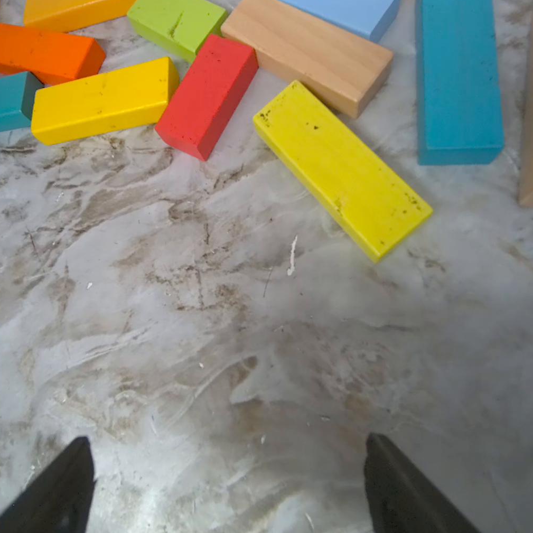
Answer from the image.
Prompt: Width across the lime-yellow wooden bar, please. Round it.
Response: 3 cm

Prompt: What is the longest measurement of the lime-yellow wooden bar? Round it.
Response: 9 cm

